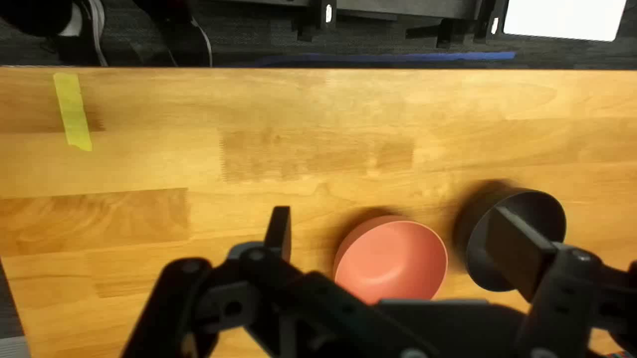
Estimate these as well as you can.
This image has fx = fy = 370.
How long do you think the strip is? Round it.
9 cm

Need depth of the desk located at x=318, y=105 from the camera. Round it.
48 cm

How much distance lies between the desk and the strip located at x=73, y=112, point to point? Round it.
29 cm

